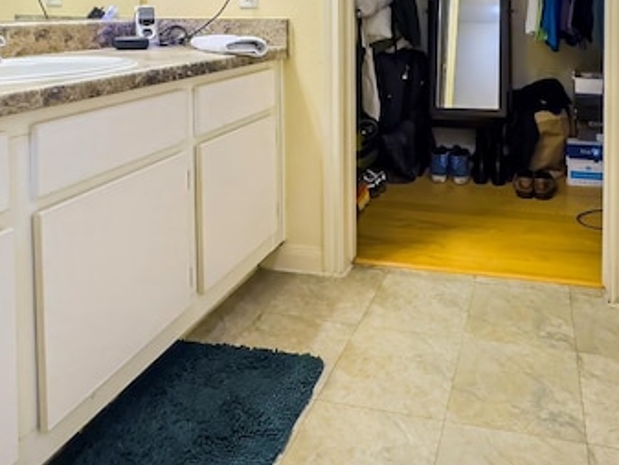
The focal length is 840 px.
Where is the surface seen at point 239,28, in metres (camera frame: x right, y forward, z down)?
(-0.23, 2.72, -0.67)

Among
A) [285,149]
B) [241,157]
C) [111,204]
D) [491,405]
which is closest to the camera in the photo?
[111,204]

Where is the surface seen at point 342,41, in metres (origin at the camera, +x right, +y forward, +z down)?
(0.11, 2.74, -0.62)

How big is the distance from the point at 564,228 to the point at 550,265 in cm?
59

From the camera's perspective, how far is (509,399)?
2021mm

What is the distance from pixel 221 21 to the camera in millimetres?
2723

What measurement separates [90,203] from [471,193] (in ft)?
9.88

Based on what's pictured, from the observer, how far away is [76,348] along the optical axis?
4.92 ft

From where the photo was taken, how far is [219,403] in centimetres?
192

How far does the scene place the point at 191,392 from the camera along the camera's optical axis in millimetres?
1969

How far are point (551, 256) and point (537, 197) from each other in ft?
3.45

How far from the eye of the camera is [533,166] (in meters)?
4.61

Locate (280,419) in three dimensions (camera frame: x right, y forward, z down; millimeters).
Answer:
(-66, 1853, 405)

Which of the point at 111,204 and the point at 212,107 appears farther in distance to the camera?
the point at 212,107

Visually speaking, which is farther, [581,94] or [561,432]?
[581,94]

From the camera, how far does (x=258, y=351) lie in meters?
2.23

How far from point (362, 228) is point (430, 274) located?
0.64 metres

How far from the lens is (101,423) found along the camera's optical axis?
5.95 feet

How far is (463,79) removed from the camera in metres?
4.67

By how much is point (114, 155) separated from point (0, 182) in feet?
1.27

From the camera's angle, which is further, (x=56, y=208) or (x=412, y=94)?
(x=412, y=94)

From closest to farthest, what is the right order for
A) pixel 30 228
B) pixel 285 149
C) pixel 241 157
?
1. pixel 30 228
2. pixel 241 157
3. pixel 285 149

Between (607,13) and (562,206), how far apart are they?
1557 millimetres
